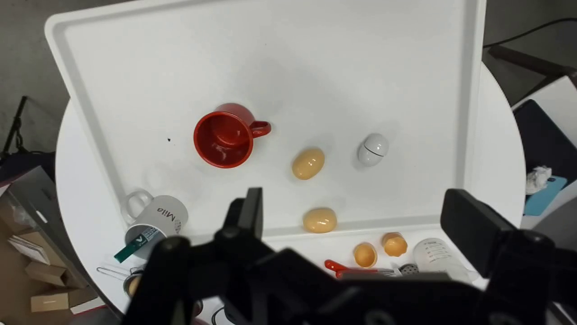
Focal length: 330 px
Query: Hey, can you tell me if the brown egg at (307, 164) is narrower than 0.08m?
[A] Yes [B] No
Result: [A]
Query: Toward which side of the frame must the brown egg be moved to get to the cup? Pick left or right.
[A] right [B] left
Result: [B]
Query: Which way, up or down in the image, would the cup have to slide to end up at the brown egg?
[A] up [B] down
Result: [A]
